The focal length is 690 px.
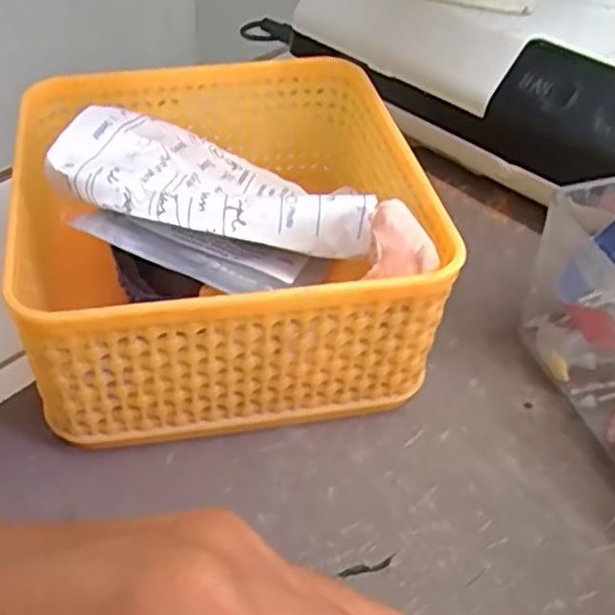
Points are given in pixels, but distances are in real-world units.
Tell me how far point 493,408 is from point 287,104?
0.474ft

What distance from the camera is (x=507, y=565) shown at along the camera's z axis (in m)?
0.204

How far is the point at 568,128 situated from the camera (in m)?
0.282

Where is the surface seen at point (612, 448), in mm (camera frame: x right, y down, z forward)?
(96, 45, 226)

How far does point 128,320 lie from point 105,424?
0.048 metres

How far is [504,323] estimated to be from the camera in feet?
0.890

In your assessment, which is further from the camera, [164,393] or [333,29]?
[333,29]

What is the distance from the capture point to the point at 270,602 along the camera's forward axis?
13.2cm

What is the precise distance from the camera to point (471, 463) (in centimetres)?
22.8

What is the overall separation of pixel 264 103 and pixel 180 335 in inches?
5.24

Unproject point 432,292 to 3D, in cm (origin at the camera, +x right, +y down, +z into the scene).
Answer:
(3.5, -0.4, 19.8)

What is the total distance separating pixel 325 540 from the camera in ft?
0.669

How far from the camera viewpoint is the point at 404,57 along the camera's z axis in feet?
1.042

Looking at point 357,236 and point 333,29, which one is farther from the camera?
point 333,29

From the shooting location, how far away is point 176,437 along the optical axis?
0.716 ft

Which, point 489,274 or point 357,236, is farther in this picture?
point 489,274

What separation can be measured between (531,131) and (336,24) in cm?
11.5

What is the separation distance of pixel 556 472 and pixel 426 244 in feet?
0.301

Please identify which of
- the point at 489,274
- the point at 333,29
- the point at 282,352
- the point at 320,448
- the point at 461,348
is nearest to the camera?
the point at 282,352

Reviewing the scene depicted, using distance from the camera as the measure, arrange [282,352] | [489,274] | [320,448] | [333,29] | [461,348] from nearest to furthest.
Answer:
[282,352], [320,448], [461,348], [489,274], [333,29]

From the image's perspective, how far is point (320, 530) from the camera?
0.206m

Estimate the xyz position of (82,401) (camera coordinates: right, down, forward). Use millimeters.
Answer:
(-67, 28, 198)

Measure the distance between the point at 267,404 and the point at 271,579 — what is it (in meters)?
0.085
